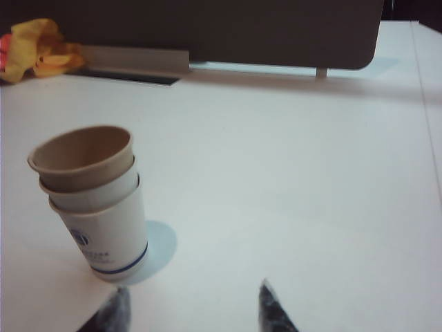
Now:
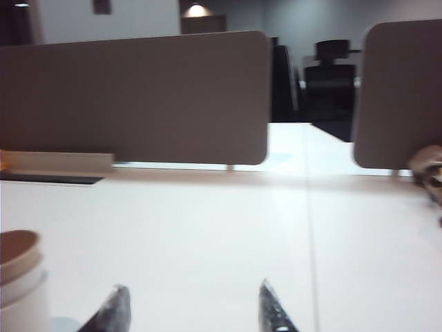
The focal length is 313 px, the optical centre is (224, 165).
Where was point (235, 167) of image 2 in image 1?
[329, 73]
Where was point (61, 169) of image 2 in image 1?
[137, 67]
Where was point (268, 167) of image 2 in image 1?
[369, 73]
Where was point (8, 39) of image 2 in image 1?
out of view
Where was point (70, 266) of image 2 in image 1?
[156, 168]
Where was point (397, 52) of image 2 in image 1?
out of view
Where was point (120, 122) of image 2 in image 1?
[198, 12]
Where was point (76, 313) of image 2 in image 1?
[166, 219]
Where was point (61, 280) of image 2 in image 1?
[148, 182]
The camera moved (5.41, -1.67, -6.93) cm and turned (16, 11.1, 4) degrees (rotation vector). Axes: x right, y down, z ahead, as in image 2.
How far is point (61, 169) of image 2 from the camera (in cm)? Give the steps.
In image 1: (137, 67)
Lens distortion: small
Without the rotation = (137, 67) rotated by (-16, -11.1, -4) degrees = (69, 162)
Shift in x = 69 - 61 = 8 px, too small to triangulate
Depth ≈ 90.5 cm
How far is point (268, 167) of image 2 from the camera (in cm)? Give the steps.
In image 1: (369, 73)
Lens distortion: small
Without the rotation = (369, 73) rotated by (-16, -11.1, -4) degrees = (293, 159)
Shift in x = 293 - 268 = 25 px
Pixels from centre = 293 - 224 = 69 px
Depth = (focal length · move right - pixels from centre · move ahead) / shift = (313 · 5.41 - 69 · (-6.93)) / 25 = (1693.33 - (-478.17)) / 25 = 2171.5 / 25 = 86.9 cm
